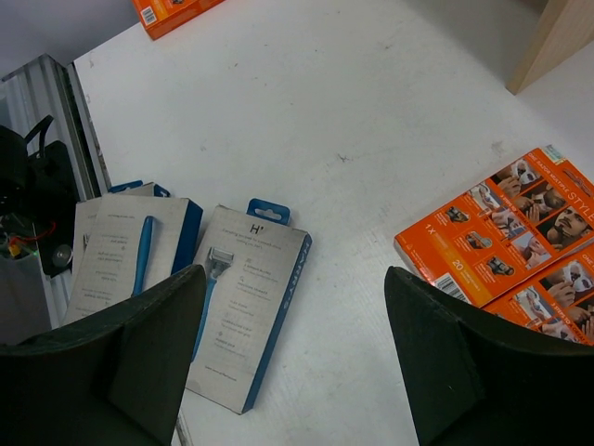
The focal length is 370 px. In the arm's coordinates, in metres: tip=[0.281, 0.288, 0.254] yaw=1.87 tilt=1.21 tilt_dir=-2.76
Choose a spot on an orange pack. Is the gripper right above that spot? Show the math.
Orange pack: at (526, 217)
Going straight down, the gripper lands at: (344, 317)
Gap right in the image ≈ 0.183 m
Gap up in the image ≈ 0.087 m
Image right, in the arm's axes = (cos(yaw), sin(yaw)) = (cos(1.87), sin(1.87)) = (-0.295, 0.956)
Image up, in the arm's axes = (-sin(yaw), cos(yaw)) = (-0.956, -0.295)
Move = gap right * image right + gap up * image up = 0.183 * (-0.295, 0.956) + 0.087 * (-0.956, -0.295) = (-0.137, 0.149) m
Goal = tip + move = (0.281, 0.288) + (-0.137, 0.149) = (0.144, 0.437) m
Distance to move = sqrt((-0.137)^2 + 0.149^2) = 0.202 m
Lined up (within 0.02 m)? 0.202 >= 0.02, so no
